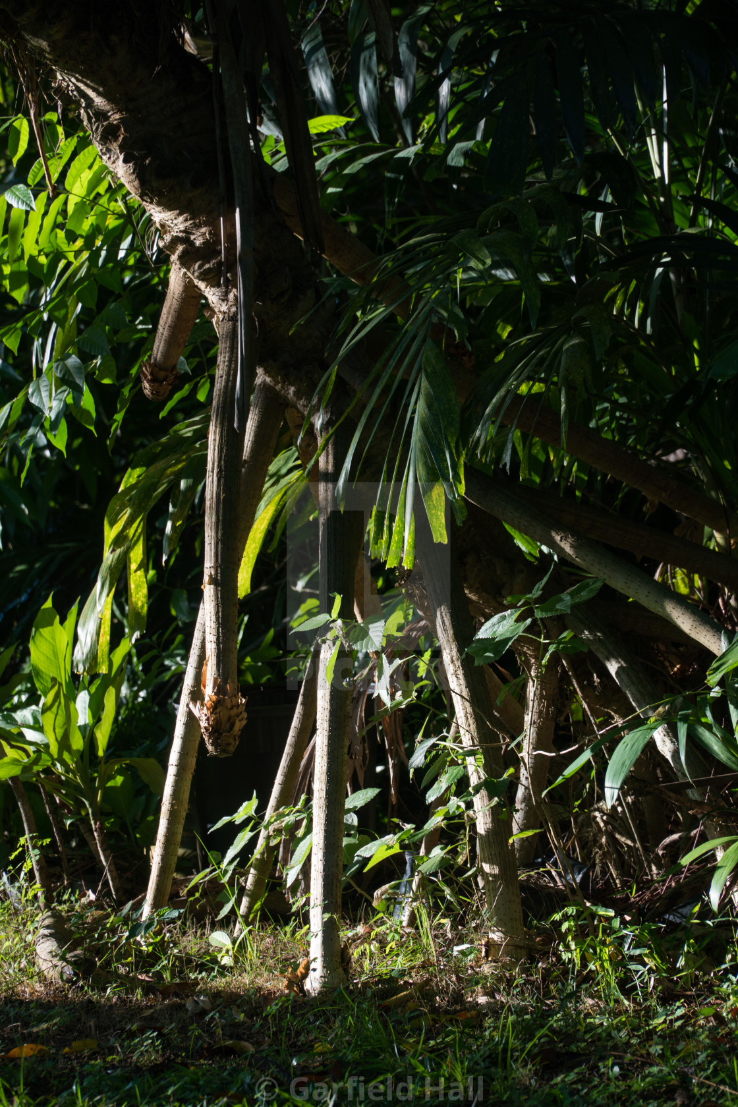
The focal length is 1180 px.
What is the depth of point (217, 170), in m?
2.559
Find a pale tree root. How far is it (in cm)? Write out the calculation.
Pixel: (332, 731)
Endpoints: (323, 988), (341, 434)
Span in the image = √((341 − 323)² + (988 − 434)²) = 554 px
Real span ≈ 120.0 cm
Distance = focal length × real span ÷ span in the image = 1180 × 120.0 ÷ 554 = 255.6 cm
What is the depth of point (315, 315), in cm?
262.2
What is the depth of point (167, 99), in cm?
252.3
